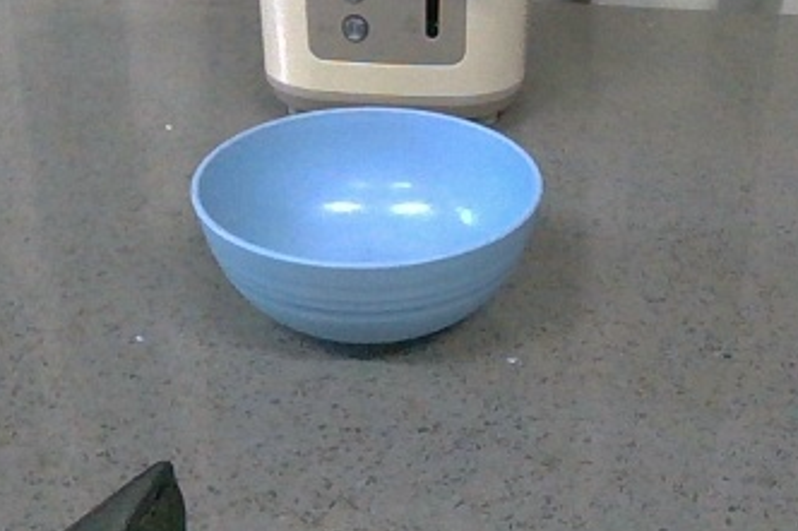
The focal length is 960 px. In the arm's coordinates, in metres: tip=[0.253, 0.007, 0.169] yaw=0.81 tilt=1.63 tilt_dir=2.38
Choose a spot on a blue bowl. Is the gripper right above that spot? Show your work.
Blue bowl: at (366, 224)
Where the gripper would land: below the picture
Error right in the picture ≈ -0.057 m
Error up in the picture ≈ 0.318 m
Picture right, in the arm's axes = (cos(yaw), sin(yaw)) = (cos(0.81), sin(0.81)) = (0.689, 0.724)
Picture up, in the arm's axes = (-sin(yaw), cos(yaw)) = (-0.724, 0.689)
Move = error right · picture right + error up · picture up = -0.057 · (0.689, 0.724) + 0.318 · (-0.724, 0.689) = (-0.270, 0.178) m
New position = tip + move = (0.253, 0.007) + (-0.270, 0.178) = (-0.017, 0.185) m
Distance to move = √((-0.270)² + 0.178²) = 0.323 m
Lined up (within 0.02 m)? 0.323 ≥ 0.02, so no
